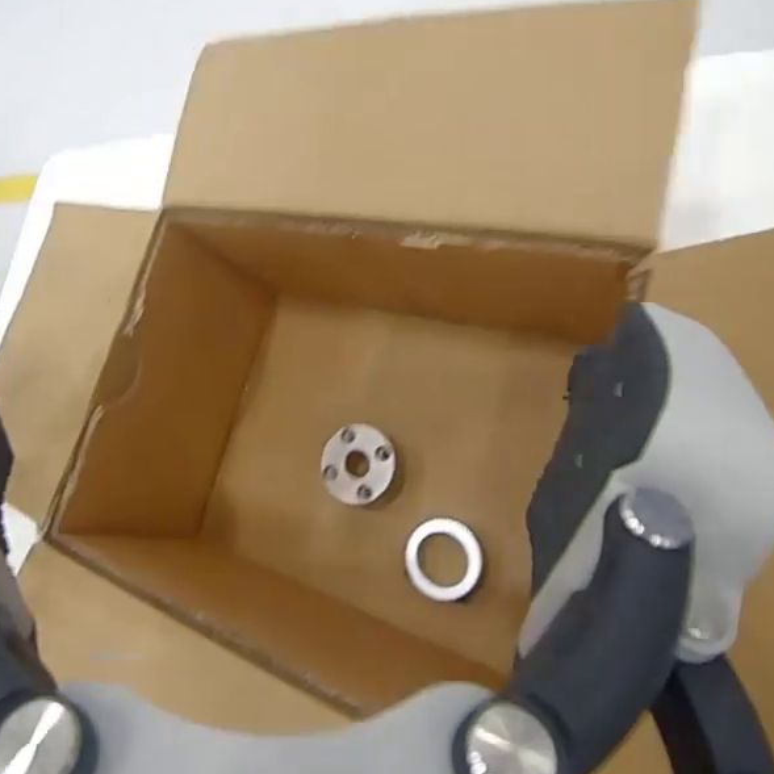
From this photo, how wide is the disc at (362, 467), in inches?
2.2 in

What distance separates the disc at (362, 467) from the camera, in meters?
0.460 m

